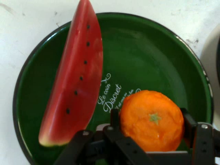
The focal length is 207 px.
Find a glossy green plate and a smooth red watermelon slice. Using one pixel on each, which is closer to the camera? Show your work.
Glossy green plate: at (154, 51), depth ≈ 27.6 cm
Smooth red watermelon slice: at (76, 86), depth ≈ 20.8 cm
Compare the depths: 20.8 < 27.6
Closer: smooth red watermelon slice
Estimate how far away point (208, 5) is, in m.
0.316
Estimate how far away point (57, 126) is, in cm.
18.4
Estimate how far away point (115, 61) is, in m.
0.280
